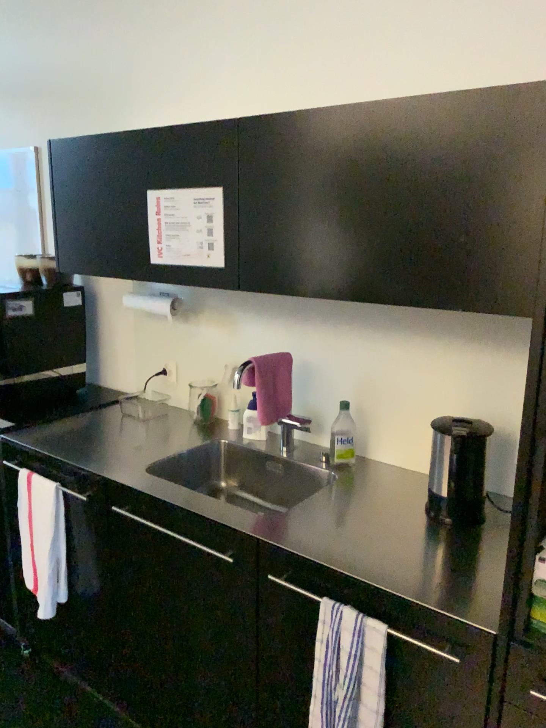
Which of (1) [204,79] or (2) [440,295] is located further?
(1) [204,79]

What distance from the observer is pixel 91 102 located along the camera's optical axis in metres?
2.41

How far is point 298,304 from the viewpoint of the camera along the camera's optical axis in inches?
77.6

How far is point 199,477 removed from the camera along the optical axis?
201cm

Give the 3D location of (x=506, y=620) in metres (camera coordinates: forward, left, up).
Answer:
(1.09, -0.42, -0.48)

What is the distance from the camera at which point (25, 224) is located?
2.78 m

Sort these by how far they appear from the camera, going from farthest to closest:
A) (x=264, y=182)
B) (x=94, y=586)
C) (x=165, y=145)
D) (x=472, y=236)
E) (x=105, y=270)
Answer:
(x=105, y=270) → (x=94, y=586) → (x=165, y=145) → (x=264, y=182) → (x=472, y=236)

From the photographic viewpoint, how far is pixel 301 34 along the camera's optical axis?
5.89 ft

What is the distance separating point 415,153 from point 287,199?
1.15ft

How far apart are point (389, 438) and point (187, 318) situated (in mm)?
900

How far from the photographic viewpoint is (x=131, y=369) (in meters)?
2.54

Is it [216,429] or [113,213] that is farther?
[216,429]

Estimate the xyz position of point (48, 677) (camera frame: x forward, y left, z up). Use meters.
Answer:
(2.16, 0.80, -1.14)

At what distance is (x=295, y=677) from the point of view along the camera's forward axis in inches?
55.4

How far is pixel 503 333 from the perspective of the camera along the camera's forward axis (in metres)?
1.59

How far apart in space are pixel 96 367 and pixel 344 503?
4.70 feet

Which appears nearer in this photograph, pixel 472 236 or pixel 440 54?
pixel 472 236

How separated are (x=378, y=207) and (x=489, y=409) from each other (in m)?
0.65

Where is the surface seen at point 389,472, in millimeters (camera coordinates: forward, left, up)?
(1873, -364, -359)

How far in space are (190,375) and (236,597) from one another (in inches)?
39.5

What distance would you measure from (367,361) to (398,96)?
2.46 feet

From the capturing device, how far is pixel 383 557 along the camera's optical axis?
1327 mm

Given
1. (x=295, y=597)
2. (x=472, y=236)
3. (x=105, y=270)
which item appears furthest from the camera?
(x=105, y=270)
